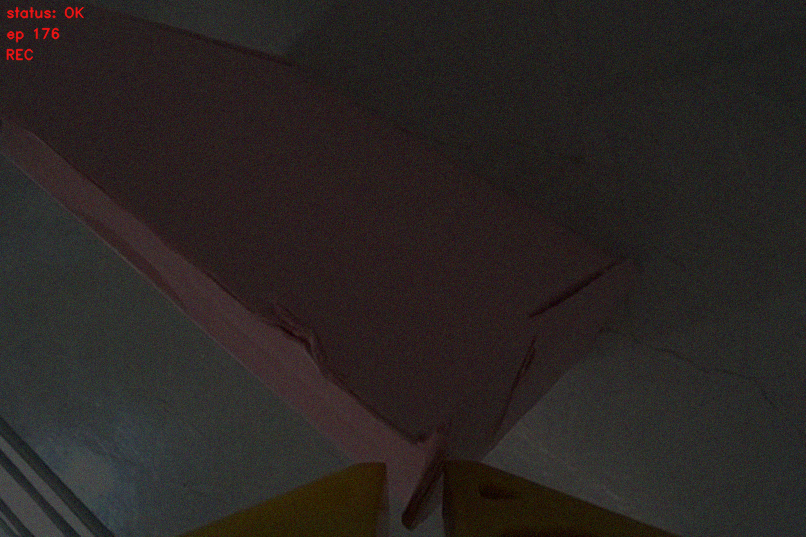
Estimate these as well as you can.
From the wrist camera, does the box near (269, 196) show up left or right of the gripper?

Left

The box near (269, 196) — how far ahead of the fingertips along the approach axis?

About 3 cm

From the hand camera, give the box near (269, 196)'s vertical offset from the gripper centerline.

4 cm up

